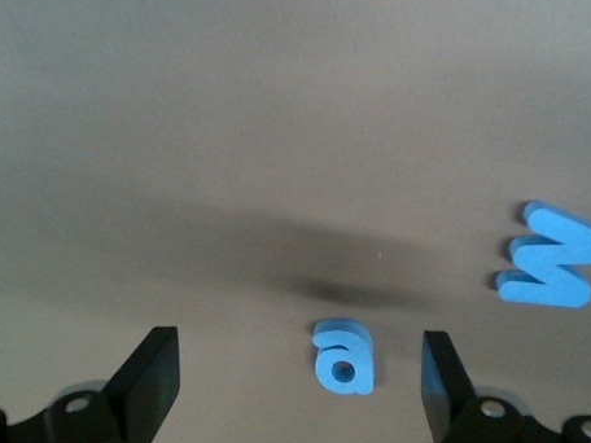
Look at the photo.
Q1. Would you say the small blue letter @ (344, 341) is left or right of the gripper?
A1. right

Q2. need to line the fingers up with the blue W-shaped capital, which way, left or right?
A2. right

